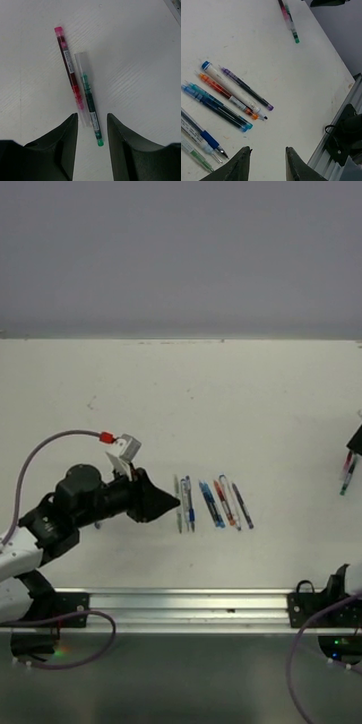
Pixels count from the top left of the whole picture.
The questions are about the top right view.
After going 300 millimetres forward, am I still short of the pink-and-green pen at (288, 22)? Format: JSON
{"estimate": true}
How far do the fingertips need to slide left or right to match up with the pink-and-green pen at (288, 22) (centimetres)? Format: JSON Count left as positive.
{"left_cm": -3.2}
